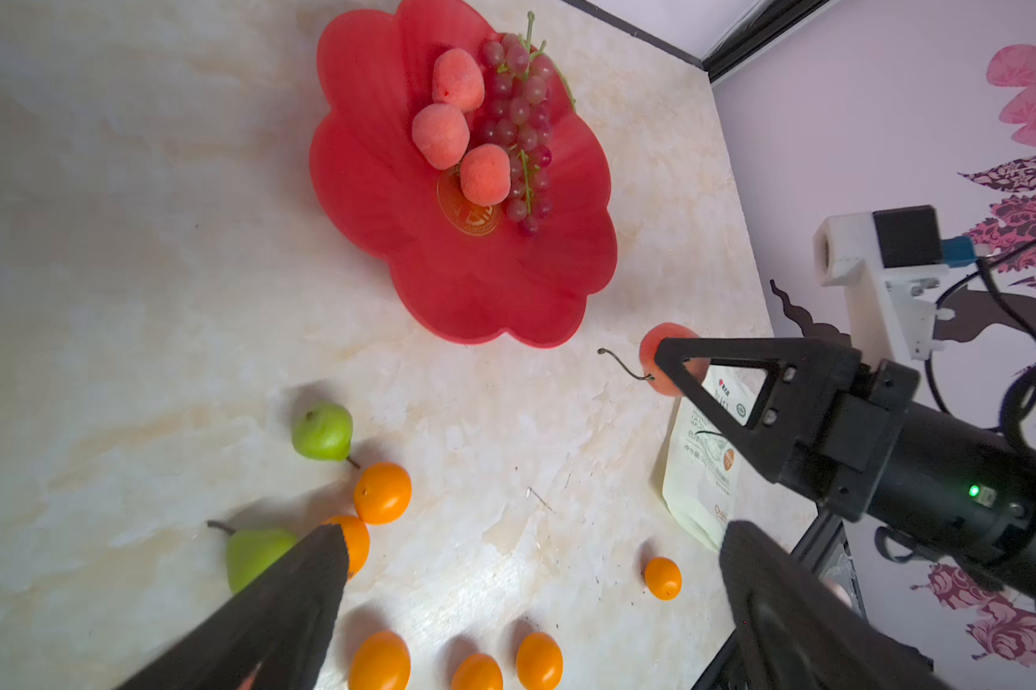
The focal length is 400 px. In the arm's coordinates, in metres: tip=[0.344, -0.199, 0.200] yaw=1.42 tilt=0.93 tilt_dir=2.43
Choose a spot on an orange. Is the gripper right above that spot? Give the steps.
Orange: at (384, 488)
Where the gripper would land: (344, 487)
Error right in the image: about 0.017 m
Error up in the image: about 0.000 m
Image right, in the arm's axes = (cos(yaw), sin(yaw)) = (cos(1.42), sin(1.42)) = (0.150, 0.989)
Image up, in the arm's axes = (-sin(yaw), cos(yaw)) = (-0.989, 0.150)
Move = error right * image right + error up * image up = 0.017 * (0.150, 0.989) + 0.000 * (-0.989, 0.150) = (0.003, 0.017) m
New position = tip + move = (0.344, -0.199) + (0.003, 0.017) = (0.347, -0.182) m
Length of the move = sqrt(0.003^2 + 0.017^2) = 0.017 m
Lined up (within 0.02 m)? 0.017 < 0.02, so yes
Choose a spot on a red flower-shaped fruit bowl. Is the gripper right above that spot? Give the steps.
Red flower-shaped fruit bowl: at (483, 281)
Where the gripper would land: (344, 487)
Error right in the image: about 0.090 m
Error up in the image: about 0.143 m
Image right, in the arm's axes = (cos(yaw), sin(yaw)) = (cos(1.42), sin(1.42)) = (0.150, 0.989)
Image up, in the arm's axes = (-sin(yaw), cos(yaw)) = (-0.989, 0.150)
Move = error right * image right + error up * image up = 0.090 * (0.150, 0.989) + 0.143 * (-0.989, 0.150) = (-0.128, 0.110) m
New position = tip + move = (0.344, -0.199) + (-0.128, 0.110) = (0.216, -0.089) m
Length of the move = sqrt((-0.128)^2 + 0.110^2) = 0.169 m
Lined up (within 0.02 m)? 0.169 >= 0.02, so no
